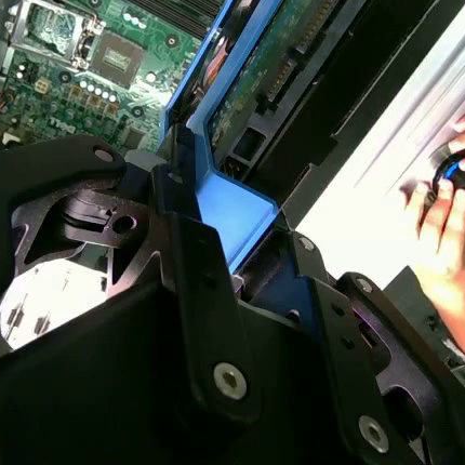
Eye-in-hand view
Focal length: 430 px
Along the camera's left-right direction, which way would the processor chip @ (117, 60) have to move to get farther from the blue bracket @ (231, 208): left or right?

left

With pixel x growing to the right, is the x of the processor chip @ (117, 60) minus the x of the blue bracket negative or positive?

negative

If the picture were mirrored top-to-bottom, would the processor chip @ (117, 60) then sit nearer the top edge than the blue bracket?

no

First claim: the processor chip @ (117, 60) is not nearer the camera than the blue bracket. Second claim: the blue bracket is not nearer the camera than the processor chip @ (117, 60). Which is accurate, the second claim or the first claim?

the first claim

A robot reported the blue bracket as the less distant object compared with the processor chip @ (117, 60). Was that report accurate?

yes

